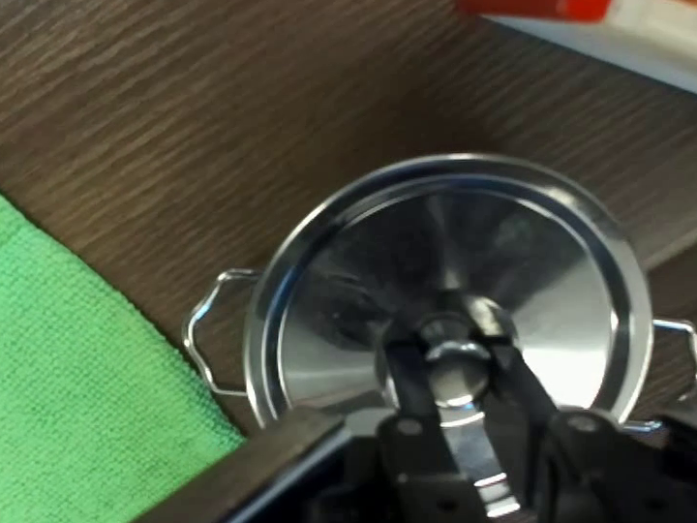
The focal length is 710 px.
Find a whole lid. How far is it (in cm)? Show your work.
Position in the image: (474, 229)
Endpoints: (255, 290), (647, 285)
Size in pixels = √((647 - 255)² + (290 - 285)²) = 392 px
Actual size ≈ 10.1 cm
Distance from the camera = focal length × actual size / size in pixels = 710 × 10.1 / 392 = 18.3 cm
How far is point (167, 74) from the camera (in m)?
0.180
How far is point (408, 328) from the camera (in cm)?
17.6
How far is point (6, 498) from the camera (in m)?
0.225
